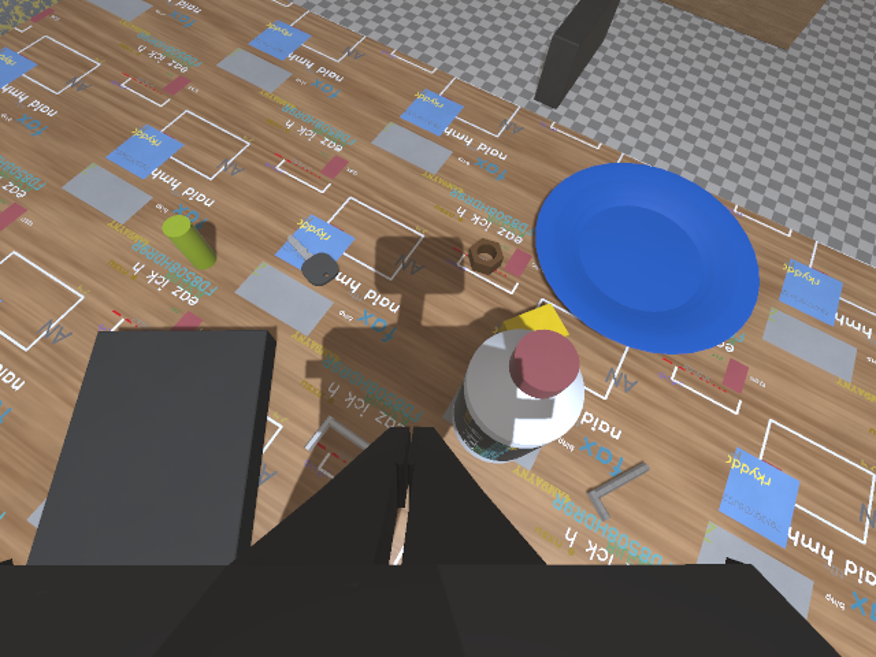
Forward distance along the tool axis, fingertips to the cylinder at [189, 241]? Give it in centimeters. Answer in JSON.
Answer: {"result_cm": 19.7}
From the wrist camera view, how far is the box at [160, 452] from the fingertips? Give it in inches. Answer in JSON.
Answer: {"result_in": 8.6}
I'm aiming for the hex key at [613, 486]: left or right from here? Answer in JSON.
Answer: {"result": "right"}
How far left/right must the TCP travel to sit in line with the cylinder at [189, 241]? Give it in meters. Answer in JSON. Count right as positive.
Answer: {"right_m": -0.180}
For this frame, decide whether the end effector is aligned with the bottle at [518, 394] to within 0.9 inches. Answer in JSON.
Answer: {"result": false}
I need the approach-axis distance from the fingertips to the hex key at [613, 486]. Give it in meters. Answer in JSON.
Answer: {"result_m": 0.144}
